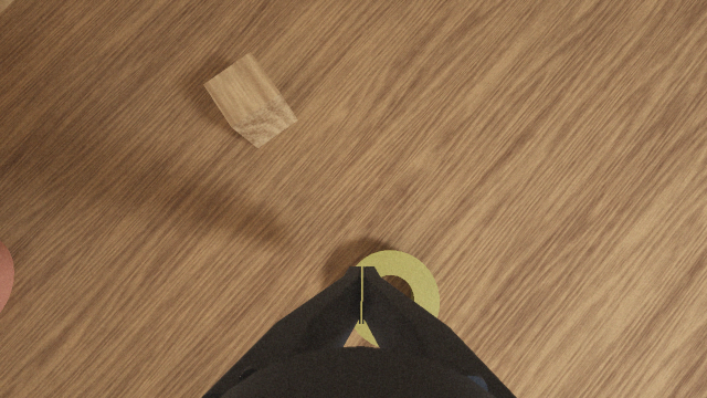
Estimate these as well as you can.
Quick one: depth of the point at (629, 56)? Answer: 22.2 cm
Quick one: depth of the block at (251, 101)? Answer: 20.0 cm
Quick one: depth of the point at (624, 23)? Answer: 22.8 cm
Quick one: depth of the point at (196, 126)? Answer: 25.1 cm
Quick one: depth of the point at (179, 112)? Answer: 25.5 cm
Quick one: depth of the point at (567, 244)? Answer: 20.2 cm
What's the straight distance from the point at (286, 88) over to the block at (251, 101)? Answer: 5.8 cm
